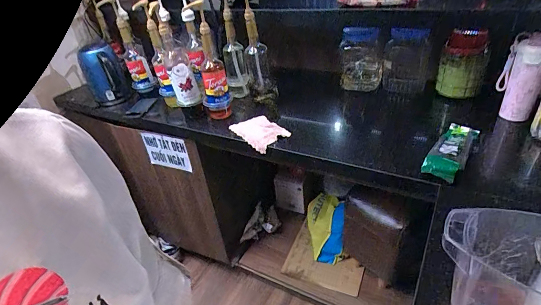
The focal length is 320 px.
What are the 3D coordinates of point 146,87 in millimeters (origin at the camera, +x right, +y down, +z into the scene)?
(-481, -254, 1253)

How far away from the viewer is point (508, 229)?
0.46 metres

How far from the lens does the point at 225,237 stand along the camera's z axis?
1.46m

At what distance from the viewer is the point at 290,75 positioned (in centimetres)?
134.3

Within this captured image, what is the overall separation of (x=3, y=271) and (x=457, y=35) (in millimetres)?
1081

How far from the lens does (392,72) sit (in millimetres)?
1130

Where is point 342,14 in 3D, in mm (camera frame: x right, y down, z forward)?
(211, -405, 951)

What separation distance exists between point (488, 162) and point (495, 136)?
8.7 centimetres

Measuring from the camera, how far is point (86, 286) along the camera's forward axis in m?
0.18

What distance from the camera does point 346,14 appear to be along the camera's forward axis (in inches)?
37.33

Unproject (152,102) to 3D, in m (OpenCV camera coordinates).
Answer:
(-0.465, -0.196, 1.271)

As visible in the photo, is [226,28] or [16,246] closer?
[16,246]

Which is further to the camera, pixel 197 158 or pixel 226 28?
pixel 197 158

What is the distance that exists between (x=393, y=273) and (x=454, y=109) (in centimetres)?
65.8

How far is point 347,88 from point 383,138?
330 mm

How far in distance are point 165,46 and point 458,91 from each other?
956 millimetres

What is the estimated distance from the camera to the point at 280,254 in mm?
1498

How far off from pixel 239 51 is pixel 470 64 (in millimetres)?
788

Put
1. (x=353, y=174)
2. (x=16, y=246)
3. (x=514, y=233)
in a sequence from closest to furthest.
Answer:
(x=16, y=246) < (x=514, y=233) < (x=353, y=174)

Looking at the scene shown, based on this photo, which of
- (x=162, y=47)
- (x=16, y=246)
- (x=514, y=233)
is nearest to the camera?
(x=16, y=246)

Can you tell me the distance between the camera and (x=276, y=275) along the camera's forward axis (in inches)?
55.81

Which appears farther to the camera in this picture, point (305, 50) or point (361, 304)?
point (361, 304)

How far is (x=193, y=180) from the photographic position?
4.166 ft
